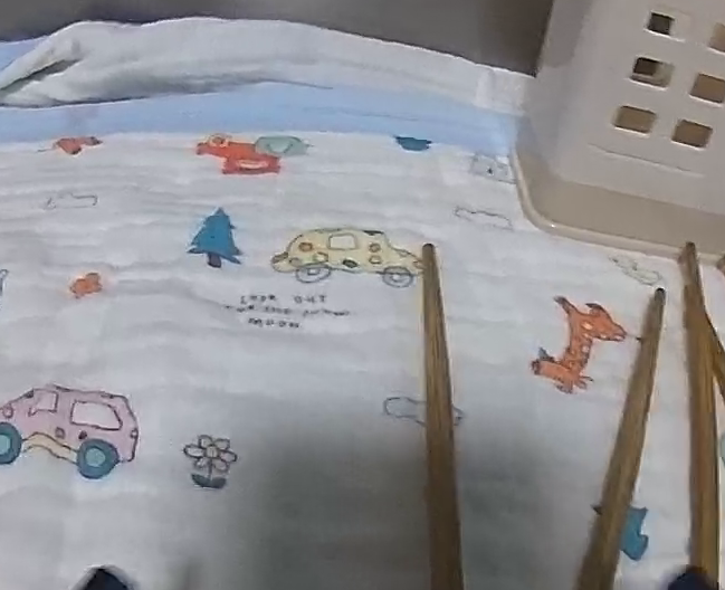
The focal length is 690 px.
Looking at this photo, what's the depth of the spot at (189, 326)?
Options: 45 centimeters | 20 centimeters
20 centimeters
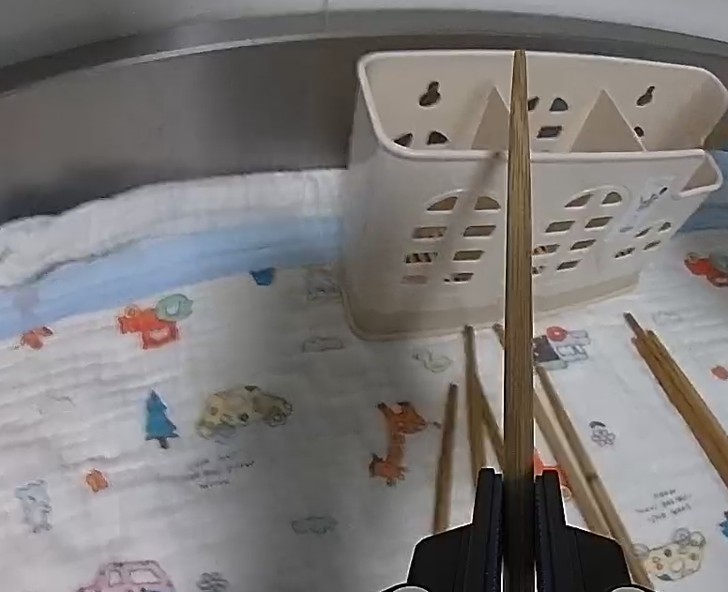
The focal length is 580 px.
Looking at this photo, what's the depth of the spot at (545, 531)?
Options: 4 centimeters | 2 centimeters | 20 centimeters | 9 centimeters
9 centimeters
